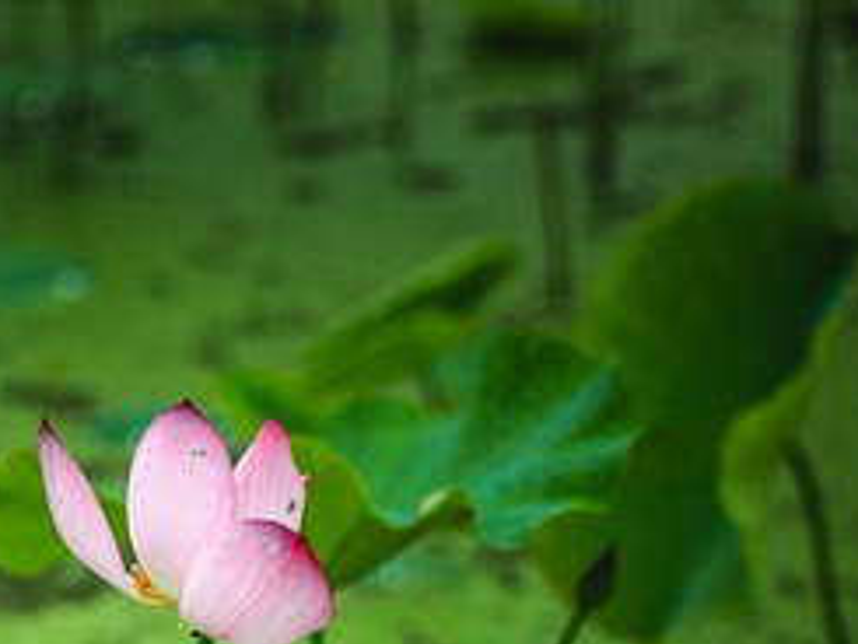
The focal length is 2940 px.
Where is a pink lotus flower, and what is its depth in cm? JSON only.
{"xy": [201, 530], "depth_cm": 130.2}
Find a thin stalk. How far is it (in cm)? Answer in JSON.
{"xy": [838, 624], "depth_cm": 209.2}
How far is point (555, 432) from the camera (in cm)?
163.7
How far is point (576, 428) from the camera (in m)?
1.63
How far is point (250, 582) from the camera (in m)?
1.28
